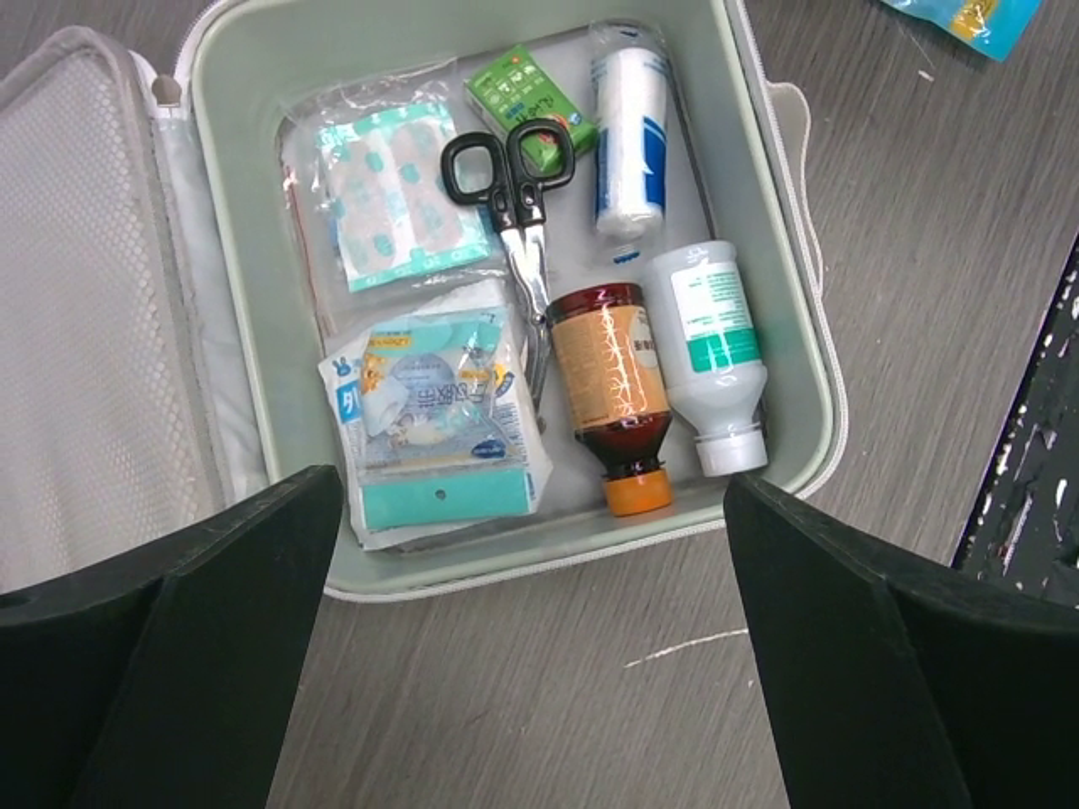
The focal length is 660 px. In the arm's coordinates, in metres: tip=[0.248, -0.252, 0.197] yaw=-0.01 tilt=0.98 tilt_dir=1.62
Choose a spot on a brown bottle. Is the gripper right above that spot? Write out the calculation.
Brown bottle: at (604, 349)
Going straight down, the gripper lands at: (561, 477)
Gap right in the image ≈ 0.019 m
Gap up in the image ≈ 0.055 m
Image right, in the arm's axes = (cos(yaw), sin(yaw)) = (cos(-0.01), sin(-0.01)) = (1.000, -0.010)
Image up, in the arm's axes = (-sin(yaw), cos(yaw)) = (0.010, 1.000)
Move = gap right * image right + gap up * image up = 0.019 * (1.000, -0.010) + 0.055 * (0.010, 1.000) = (0.020, 0.055) m
Target = tip + move = (0.248, -0.252) + (0.020, 0.055) = (0.268, -0.197) m
Distance to move = sqrt(0.020^2 + 0.055^2) = 0.059 m
Lined up (within 0.02 m)? 0.059 >= 0.02, so no
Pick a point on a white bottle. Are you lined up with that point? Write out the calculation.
White bottle: at (702, 327)
Going straight down, the gripper lands at: (561, 477)
Gap right in the image ≈ 0.061 m
Gap up in the image ≈ 0.065 m
Image right, in the arm's axes = (cos(yaw), sin(yaw)) = (cos(-0.01), sin(-0.01)) = (1.000, -0.010)
Image up, in the arm's axes = (-sin(yaw), cos(yaw)) = (0.010, 1.000)
Move = gap right * image right + gap up * image up = 0.061 * (1.000, -0.010) + 0.065 * (0.010, 1.000) = (0.062, 0.064) m
Target = tip + move = (0.248, -0.252) + (0.062, 0.064) = (0.310, -0.188) m
Distance to move = sqrt(0.062^2 + 0.064^2) = 0.089 m
Lined up (within 0.02 m)? 0.089 >= 0.02, so no
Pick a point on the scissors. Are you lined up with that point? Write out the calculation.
Scissors: at (511, 198)
Going straight down, the gripper lands at: (561, 477)
Gap right in the image ≈ -0.023 m
Gap up in the image ≈ 0.130 m
Image right, in the arm's axes = (cos(yaw), sin(yaw)) = (cos(-0.01), sin(-0.01)) = (1.000, -0.010)
Image up, in the arm's axes = (-sin(yaw), cos(yaw)) = (0.010, 1.000)
Move = gap right * image right + gap up * image up = -0.023 * (1.000, -0.010) + 0.130 * (0.010, 1.000) = (-0.022, 0.130) m
Target = tip + move = (0.248, -0.252) + (-0.022, 0.130) = (0.226, -0.122) m
Distance to move = sqrt((-0.022)^2 + 0.130^2) = 0.132 m
Lined up (within 0.02 m)? 0.132 >= 0.02, so no
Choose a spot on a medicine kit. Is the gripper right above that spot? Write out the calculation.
Medicine kit: at (402, 248)
Going straight down, the gripper lands at: (561, 477)
Gap right in the image ≈ -0.075 m
Gap up in the image ≈ 0.106 m
Image right, in the arm's axes = (cos(yaw), sin(yaw)) = (cos(-0.01), sin(-0.01)) = (1.000, -0.010)
Image up, in the arm's axes = (-sin(yaw), cos(yaw)) = (0.010, 1.000)
Move = gap right * image right + gap up * image up = -0.075 * (1.000, -0.010) + 0.106 * (0.010, 1.000) = (-0.074, 0.107) m
Target = tip + move = (0.248, -0.252) + (-0.074, 0.107) = (0.174, -0.145) m
Distance to move = sqrt((-0.074)^2 + 0.107^2) = 0.130 m
Lined up (within 0.02 m)? 0.130 >= 0.02, so no
